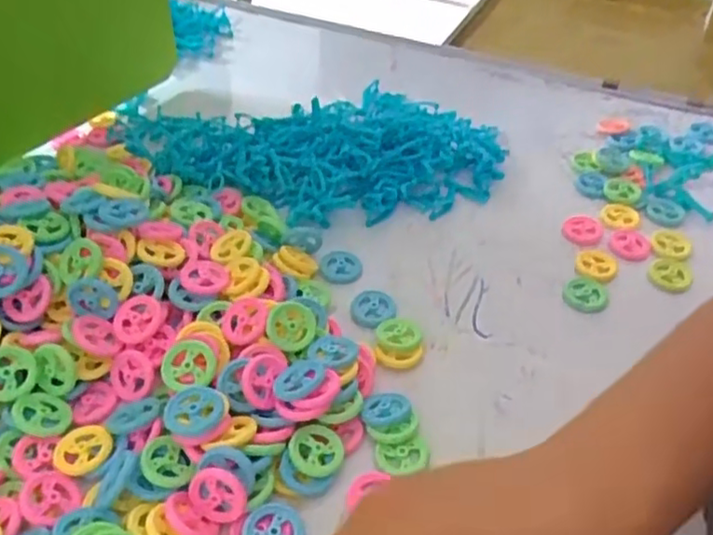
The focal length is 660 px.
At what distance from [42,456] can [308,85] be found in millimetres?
641

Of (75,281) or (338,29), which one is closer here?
(75,281)

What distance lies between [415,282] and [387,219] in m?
0.065

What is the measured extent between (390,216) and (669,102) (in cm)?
35.7

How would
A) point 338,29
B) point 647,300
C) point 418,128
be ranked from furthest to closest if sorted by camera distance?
point 338,29
point 418,128
point 647,300

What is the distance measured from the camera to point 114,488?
0.335m

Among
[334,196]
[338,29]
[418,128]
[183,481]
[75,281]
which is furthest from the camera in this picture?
[338,29]

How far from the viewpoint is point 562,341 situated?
0.427 m

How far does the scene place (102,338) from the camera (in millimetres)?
388

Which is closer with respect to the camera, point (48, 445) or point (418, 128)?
point (48, 445)

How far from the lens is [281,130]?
0.554 meters

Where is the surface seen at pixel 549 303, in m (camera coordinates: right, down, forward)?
(0.135, 0.025, 0.455)

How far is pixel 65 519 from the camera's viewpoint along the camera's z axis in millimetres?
324

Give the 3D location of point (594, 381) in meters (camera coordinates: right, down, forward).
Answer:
(0.147, 0.071, 0.403)

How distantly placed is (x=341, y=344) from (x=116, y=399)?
13.5 centimetres

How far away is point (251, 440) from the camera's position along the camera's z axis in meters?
0.346

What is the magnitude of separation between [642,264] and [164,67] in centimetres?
48.6

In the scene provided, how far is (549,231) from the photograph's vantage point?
20.13 inches

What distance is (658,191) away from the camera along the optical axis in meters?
0.545

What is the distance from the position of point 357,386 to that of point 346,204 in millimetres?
175

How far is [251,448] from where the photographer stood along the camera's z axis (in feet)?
1.127

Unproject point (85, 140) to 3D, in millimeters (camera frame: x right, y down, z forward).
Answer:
(-239, -112, 592)
